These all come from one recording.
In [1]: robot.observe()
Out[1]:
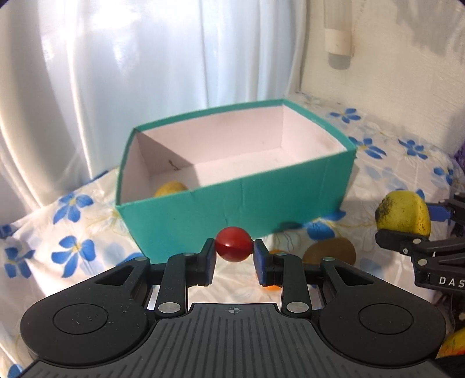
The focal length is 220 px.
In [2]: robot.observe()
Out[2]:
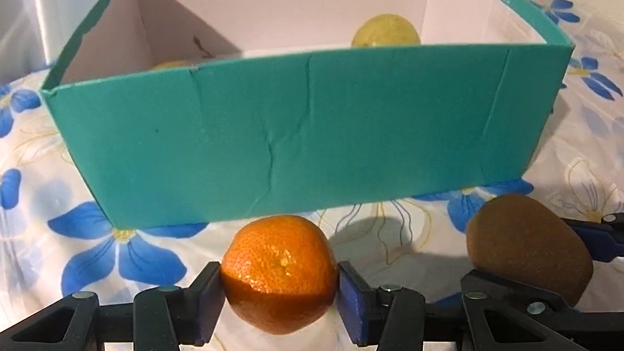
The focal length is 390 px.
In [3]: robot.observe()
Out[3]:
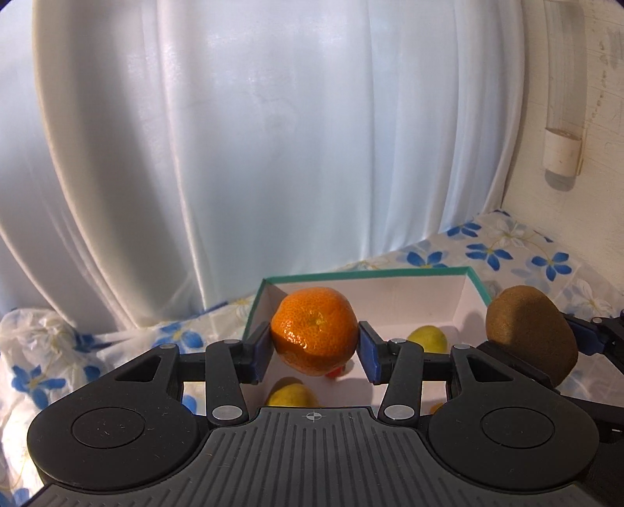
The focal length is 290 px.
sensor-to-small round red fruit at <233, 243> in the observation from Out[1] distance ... 13.1 centimeters.
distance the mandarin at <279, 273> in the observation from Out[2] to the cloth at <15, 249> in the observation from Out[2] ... 20.8 centimeters.
